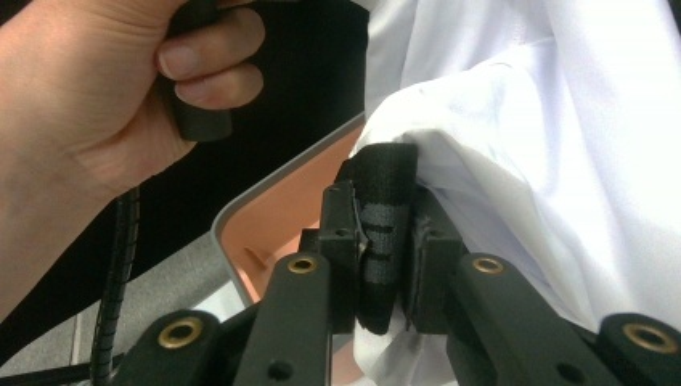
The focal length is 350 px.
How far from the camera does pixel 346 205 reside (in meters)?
0.093

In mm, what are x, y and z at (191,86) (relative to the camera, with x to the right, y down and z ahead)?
(-57, -41, 134)

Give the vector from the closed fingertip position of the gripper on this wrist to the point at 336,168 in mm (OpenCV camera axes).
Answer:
(-13, -34, 286)

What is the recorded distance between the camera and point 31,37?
0.108 m

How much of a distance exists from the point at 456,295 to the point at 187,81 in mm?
122

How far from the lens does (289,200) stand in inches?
15.22

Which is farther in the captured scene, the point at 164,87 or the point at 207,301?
the point at 207,301

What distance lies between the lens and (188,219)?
126.0cm

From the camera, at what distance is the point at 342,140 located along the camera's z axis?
0.388 metres

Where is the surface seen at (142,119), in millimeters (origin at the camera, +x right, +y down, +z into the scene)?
(-79, -29, 138)

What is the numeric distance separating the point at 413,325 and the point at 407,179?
0.036m

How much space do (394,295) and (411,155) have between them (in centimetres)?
3.5

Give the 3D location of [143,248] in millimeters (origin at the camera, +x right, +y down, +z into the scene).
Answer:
(-694, 198, 1229)

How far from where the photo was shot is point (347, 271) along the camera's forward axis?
0.079m

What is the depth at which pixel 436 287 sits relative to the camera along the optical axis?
0.078 meters

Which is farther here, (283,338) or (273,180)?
(273,180)

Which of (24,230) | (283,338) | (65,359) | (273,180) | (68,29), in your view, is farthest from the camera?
(65,359)

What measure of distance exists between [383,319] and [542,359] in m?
0.041

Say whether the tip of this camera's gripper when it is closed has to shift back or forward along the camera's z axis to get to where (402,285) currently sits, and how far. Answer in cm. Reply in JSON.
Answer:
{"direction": "back", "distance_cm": 2.5}

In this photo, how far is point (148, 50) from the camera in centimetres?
11.8

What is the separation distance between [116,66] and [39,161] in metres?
0.045

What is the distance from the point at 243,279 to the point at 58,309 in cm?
127.8

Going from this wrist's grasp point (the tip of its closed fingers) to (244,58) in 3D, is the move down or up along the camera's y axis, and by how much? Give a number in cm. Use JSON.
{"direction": "up", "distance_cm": 6.2}

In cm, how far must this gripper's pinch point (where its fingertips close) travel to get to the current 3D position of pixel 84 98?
10.1

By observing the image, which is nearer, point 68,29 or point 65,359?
point 68,29

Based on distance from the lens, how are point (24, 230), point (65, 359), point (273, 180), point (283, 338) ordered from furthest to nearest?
point (65, 359) > point (273, 180) > point (24, 230) > point (283, 338)

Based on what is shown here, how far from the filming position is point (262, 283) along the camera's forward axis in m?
0.353
